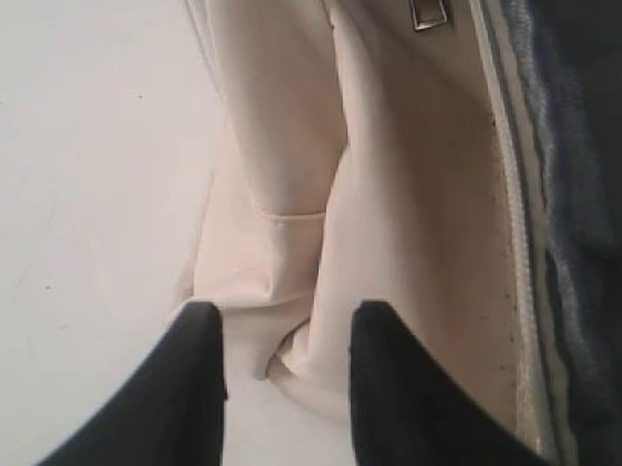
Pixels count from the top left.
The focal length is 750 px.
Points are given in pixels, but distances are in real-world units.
range the spot at pixel x=601, y=229 to the spot at pixel x=109, y=306 ... 18.3 centimeters.
distance from the spot at pixel x=166, y=15 to the spot at pixel x=282, y=428 ... 28.6 centimeters.
line length the spot at pixel x=139, y=306 to the spot at pixel x=205, y=375 ... 20.3 centimeters.
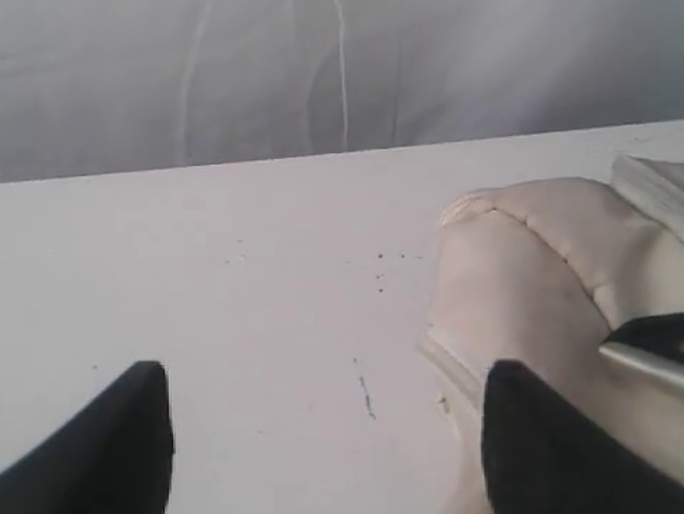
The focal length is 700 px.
range the spot at pixel x=358, y=355 to the spot at pixel x=250, y=345 ... 6.6 centimeters.
distance from the spot at pixel x=80, y=276 to the spot at pixel x=257, y=344 ... 14.6 centimeters.
line length the spot at pixel x=43, y=104 to the spot at pixel x=379, y=463 ... 42.2 centimeters.
